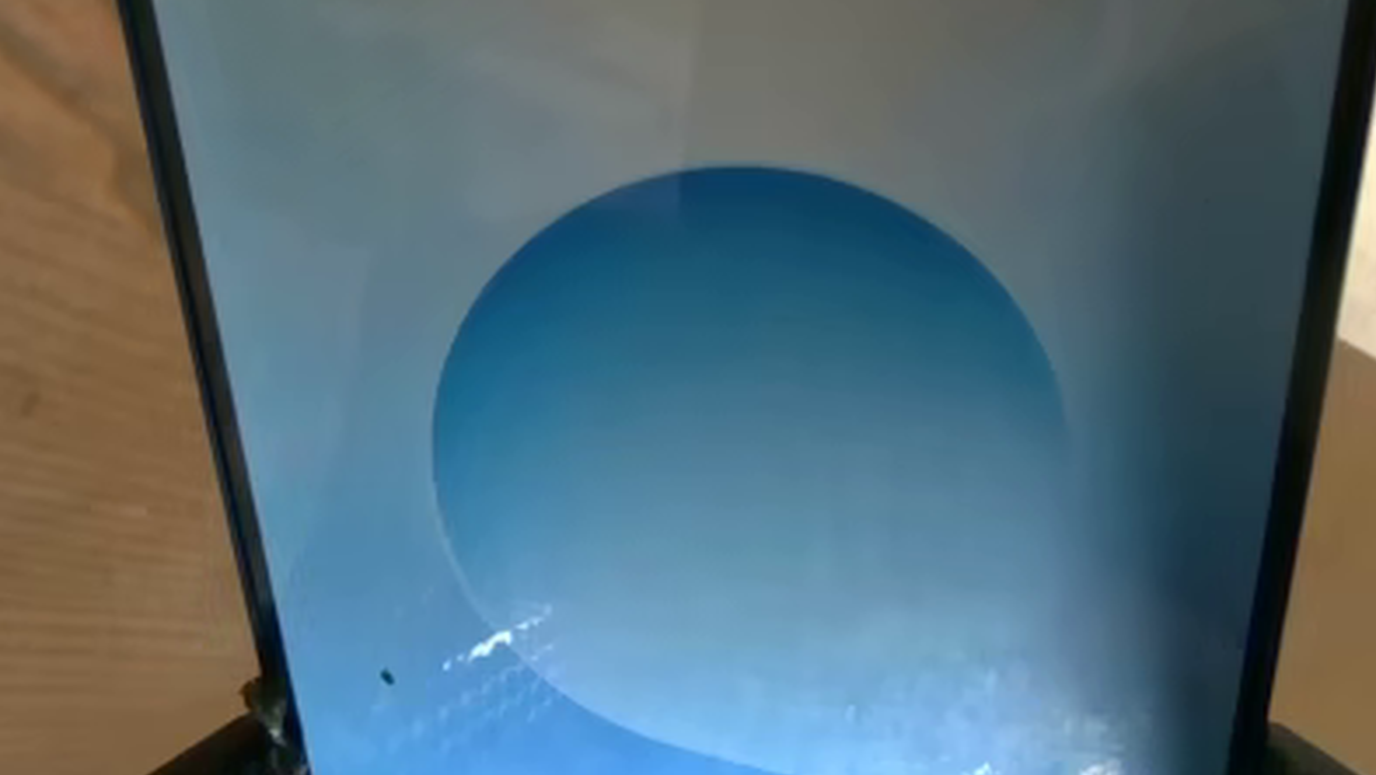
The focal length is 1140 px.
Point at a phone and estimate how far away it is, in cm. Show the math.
Pixel: (756, 106)
Edge pixels: (204, 384), (1321, 384)
Size in the image = 1321 - 204 = 1117 px
True size ≈ 7.4 cm
Distance = focal length · true size / size in the image = 1140 · 7.4 / 1117 = 7.6 cm
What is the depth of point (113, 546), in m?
0.226
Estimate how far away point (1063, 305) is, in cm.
7.2
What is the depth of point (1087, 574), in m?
0.078
